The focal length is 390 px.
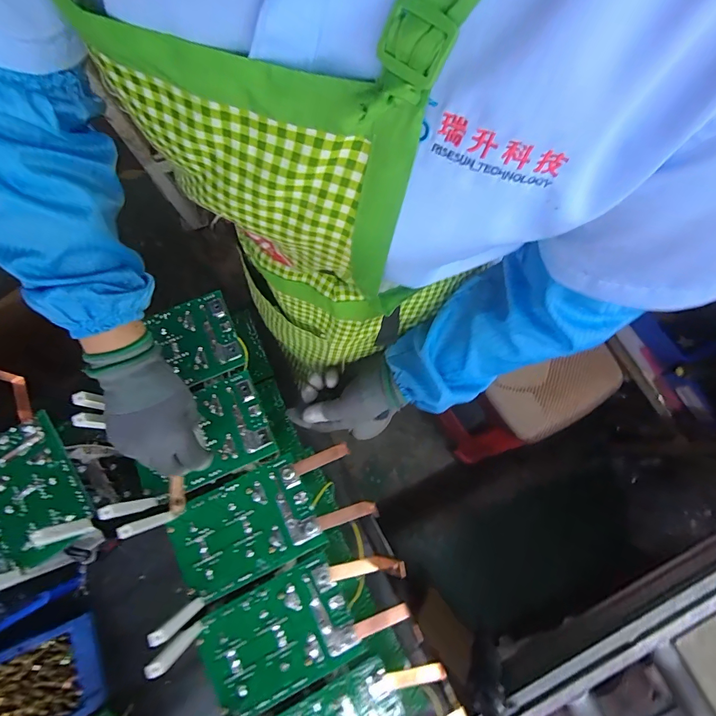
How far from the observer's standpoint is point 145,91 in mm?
191

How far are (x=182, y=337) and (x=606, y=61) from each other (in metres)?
0.497

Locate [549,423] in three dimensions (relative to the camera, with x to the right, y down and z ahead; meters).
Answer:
(0.408, 0.140, 0.820)

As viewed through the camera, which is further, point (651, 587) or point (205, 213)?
point (205, 213)

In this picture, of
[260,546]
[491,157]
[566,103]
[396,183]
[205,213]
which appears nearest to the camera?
[566,103]

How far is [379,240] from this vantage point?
21.9 cm

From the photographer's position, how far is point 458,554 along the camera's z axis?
118.0cm

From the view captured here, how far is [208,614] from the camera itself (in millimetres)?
429

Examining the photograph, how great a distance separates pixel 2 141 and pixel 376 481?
1.181 metres

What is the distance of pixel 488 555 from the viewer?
1.173 metres

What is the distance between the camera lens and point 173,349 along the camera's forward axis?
502 mm

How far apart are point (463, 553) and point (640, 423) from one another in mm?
668

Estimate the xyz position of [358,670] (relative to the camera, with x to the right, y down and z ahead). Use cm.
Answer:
(0.0, 33.8, 41.7)

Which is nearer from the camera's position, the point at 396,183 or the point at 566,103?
the point at 566,103

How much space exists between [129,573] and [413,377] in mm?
516

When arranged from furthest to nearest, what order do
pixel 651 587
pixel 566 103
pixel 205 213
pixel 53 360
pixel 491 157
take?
pixel 205 213
pixel 53 360
pixel 651 587
pixel 491 157
pixel 566 103

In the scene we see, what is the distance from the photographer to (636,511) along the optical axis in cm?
113.7

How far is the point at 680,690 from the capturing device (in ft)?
1.822

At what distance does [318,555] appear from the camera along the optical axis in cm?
44.5

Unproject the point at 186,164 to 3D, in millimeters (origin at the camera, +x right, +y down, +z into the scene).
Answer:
(-103, -116, 231)

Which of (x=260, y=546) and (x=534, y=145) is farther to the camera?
(x=260, y=546)

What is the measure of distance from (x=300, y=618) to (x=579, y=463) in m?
1.145

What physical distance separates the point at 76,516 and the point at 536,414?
2.654ft
